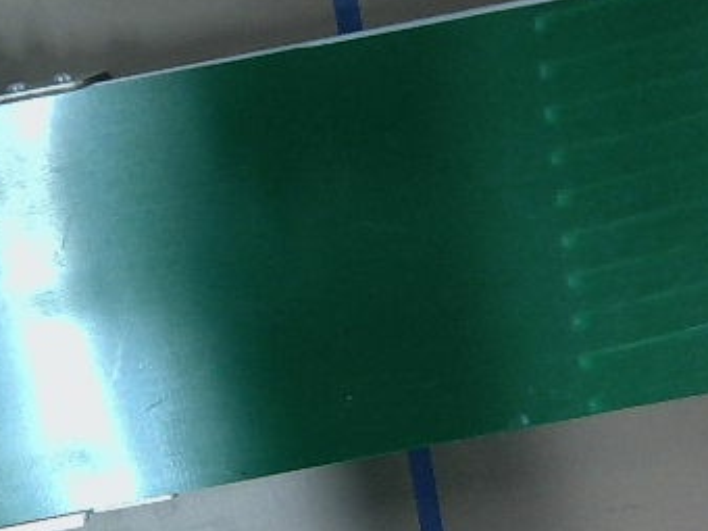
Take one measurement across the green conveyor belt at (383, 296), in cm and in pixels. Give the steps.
Physical span: about 14.7 cm
Edge pixels: (334, 40), (412, 443)
Span in pixels = sqrt((412 - 334)^2 + (443 - 40)^2) = 410 px
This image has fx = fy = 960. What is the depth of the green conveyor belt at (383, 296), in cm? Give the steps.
Depth = focal length * physical span / span in pixels = 960 * 14.7 / 410 = 34.4 cm
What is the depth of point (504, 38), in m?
0.33
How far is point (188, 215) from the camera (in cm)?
33.7
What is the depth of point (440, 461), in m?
0.43
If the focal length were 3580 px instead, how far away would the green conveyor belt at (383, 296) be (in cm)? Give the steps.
Depth = focal length * physical span / span in pixels = 3580 * 14.7 / 410 = 128.4 cm
